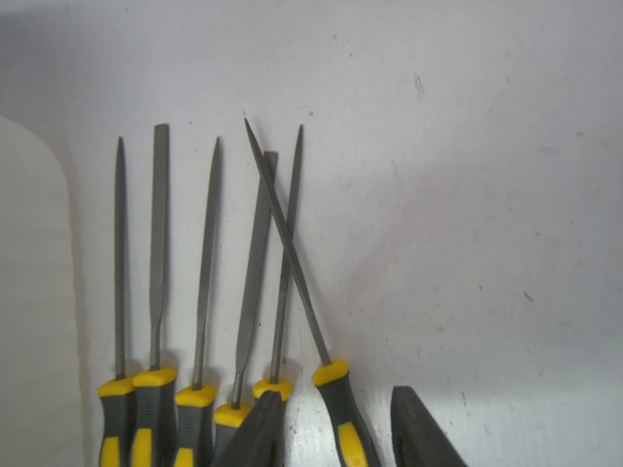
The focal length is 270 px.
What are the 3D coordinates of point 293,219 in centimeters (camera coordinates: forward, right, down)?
(13.3, -0.8, -0.6)

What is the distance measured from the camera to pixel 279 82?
0.141 m

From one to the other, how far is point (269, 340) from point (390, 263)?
0.223 ft

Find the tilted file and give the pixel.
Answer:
(348, 409)

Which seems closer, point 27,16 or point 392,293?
point 392,293

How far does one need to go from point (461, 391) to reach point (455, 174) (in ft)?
0.309

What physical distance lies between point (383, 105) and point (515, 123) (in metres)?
0.062

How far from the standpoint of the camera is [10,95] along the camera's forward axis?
0.157 metres

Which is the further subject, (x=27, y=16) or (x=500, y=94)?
(x=27, y=16)

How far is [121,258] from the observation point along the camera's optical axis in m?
0.140

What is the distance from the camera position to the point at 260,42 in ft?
0.474

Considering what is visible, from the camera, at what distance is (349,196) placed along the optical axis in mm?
132

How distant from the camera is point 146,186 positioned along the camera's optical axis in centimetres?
14.4

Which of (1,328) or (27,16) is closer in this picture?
(1,328)

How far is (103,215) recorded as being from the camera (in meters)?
0.144

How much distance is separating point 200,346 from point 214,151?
0.092m

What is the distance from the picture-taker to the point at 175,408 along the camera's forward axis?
128 millimetres

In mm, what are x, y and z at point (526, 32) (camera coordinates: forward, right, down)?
(130, 103, -90)
